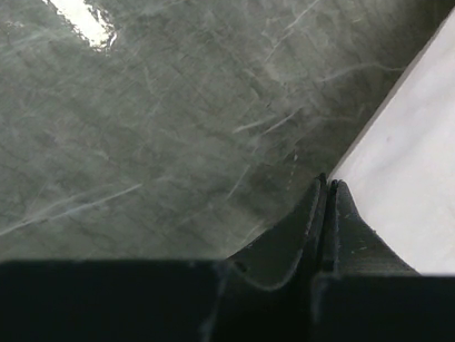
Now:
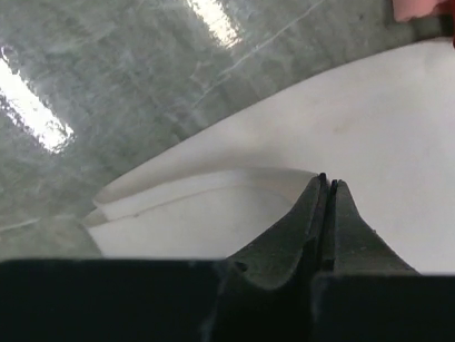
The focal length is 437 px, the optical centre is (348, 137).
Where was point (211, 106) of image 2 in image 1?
[280, 60]
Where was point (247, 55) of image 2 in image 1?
[305, 10]
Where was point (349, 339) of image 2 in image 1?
on the gripper
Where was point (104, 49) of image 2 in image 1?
[189, 10]
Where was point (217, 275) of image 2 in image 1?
on the gripper
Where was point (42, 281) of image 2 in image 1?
on the gripper
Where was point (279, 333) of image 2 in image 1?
on the gripper
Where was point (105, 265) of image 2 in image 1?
on the gripper
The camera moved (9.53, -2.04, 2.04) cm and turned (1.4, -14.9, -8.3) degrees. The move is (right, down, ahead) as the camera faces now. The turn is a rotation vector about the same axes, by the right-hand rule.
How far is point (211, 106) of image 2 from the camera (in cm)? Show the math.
Same point in image 1: (280, 60)
Lens distortion: small
Corrected for the turn = (280, 60) rotated by (-1.4, 14.9, 8.3) degrees = (405, 71)
Parallax in x = 405 − 211 = 194 px
Pixels from centre = 405 − 348 = 57 px
Depth = (focal length × move right − pixels from centre × move ahead) ÷ parallax = (437 × 9.53 − 57 × 2.04) ÷ 194 = (4164.61 − 116.28) ÷ 194 = 4048.33 ÷ 194 = 20.9 cm
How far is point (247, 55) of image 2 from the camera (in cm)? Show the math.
Same point in image 1: (305, 10)
Lens distortion: small
Corrected for the turn = (305, 10) rotated by (-1.4, 14.9, 8.3) degrees = (437, 23)
Parallax in x = 437 − 247 = 190 px
Pixels from centre = 437 − 348 = 89 px
Depth = (focal length × move right − pixels from centre × move ahead) ÷ parallax = (437 × 9.53 − 89 × 2.04) ÷ 190 = (4164.61 − 181.56) ÷ 190 = 3983.05 ÷ 190 = 21.0 cm
